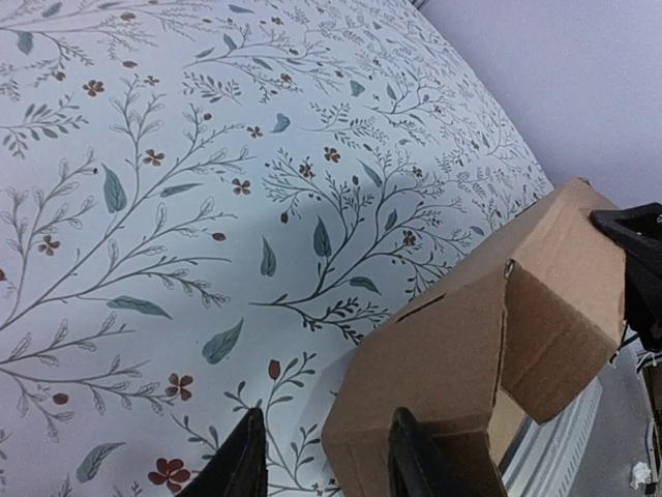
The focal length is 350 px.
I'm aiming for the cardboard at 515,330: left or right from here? Right
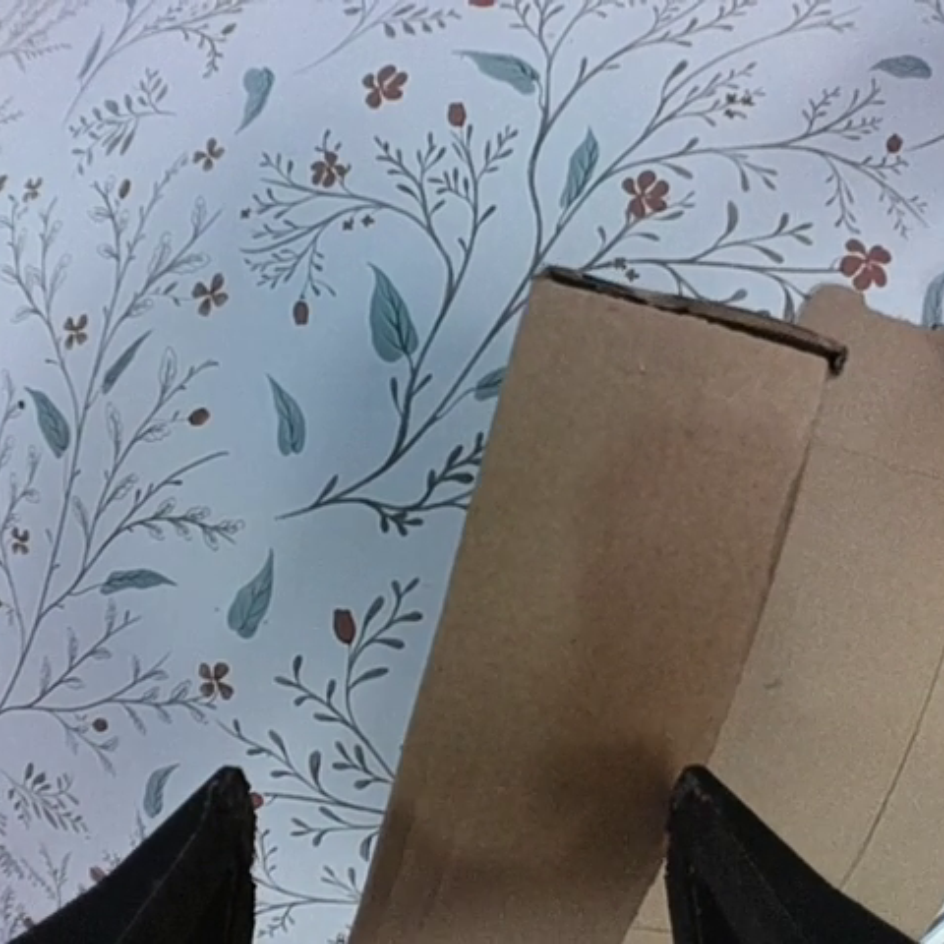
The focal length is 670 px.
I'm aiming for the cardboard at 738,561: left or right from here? Right
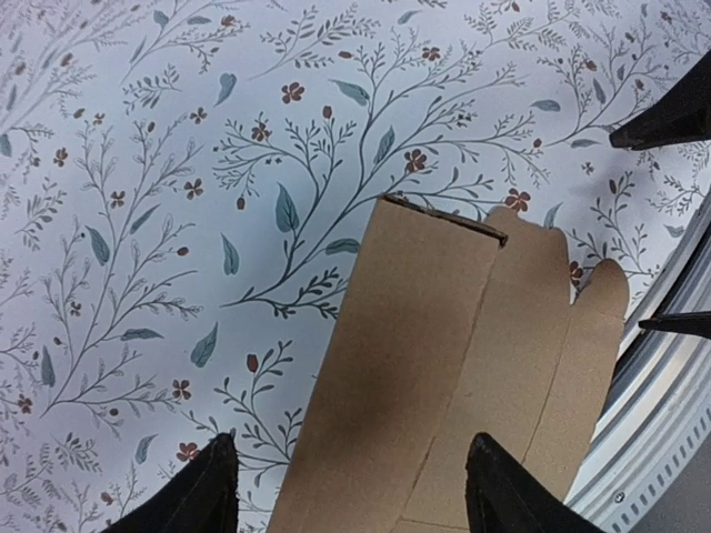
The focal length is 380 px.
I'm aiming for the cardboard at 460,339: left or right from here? Right
